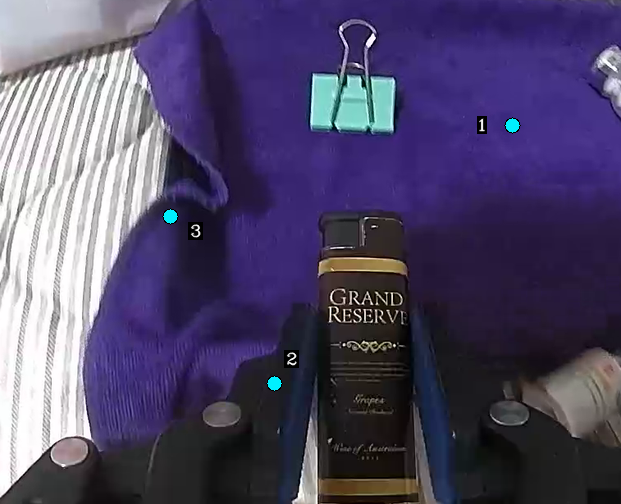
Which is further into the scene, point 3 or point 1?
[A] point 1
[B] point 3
A
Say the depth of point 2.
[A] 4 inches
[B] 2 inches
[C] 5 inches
A
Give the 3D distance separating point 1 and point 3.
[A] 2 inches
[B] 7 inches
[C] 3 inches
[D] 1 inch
B
